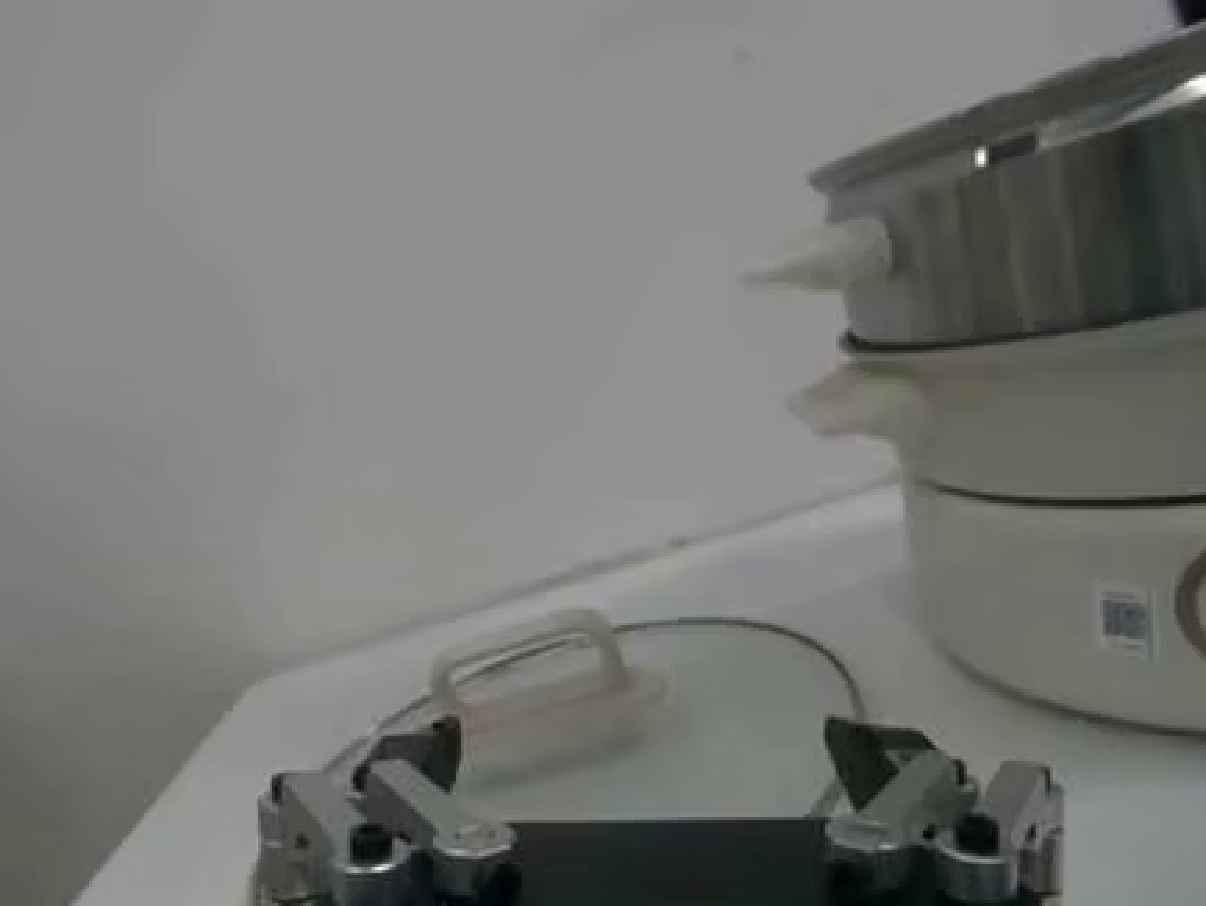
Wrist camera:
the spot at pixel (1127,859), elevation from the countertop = 0.0 inches.
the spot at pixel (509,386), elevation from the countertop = 6.0 inches.
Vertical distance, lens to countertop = 8.2 inches.
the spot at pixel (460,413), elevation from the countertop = 5.7 inches.
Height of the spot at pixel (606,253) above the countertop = 8.7 inches.
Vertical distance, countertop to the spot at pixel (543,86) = 13.4 inches.
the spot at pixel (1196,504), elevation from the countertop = 3.5 inches.
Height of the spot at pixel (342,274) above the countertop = 10.4 inches.
